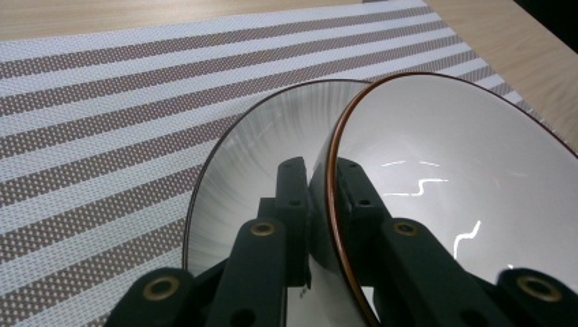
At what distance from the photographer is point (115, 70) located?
16.4 centimetres

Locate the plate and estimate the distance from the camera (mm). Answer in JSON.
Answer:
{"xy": [252, 157], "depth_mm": 131}

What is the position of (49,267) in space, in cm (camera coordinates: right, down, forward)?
(-9.2, 4.0, 11.2)

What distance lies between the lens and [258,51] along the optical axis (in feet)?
0.671

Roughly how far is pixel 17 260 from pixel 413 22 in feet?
1.099

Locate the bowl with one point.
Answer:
[462, 177]

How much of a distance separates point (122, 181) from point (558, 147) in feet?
0.563

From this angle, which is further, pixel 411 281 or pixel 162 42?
pixel 162 42

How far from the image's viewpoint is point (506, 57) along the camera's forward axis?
1.004 ft

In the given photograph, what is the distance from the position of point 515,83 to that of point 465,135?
228 mm

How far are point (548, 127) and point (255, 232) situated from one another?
31.0 centimetres

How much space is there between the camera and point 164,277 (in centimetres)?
6.1

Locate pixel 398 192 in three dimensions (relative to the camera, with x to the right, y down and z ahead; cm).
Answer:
(5.9, 1.6, 16.1)

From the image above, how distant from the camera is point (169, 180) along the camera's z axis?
5.60 inches

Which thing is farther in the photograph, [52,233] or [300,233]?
[52,233]

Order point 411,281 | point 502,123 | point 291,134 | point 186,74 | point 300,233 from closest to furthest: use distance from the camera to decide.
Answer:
point 411,281 → point 300,233 → point 502,123 → point 291,134 → point 186,74

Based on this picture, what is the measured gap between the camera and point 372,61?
23.6 cm

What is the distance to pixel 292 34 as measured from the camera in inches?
8.83

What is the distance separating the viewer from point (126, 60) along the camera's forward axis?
0.170 meters
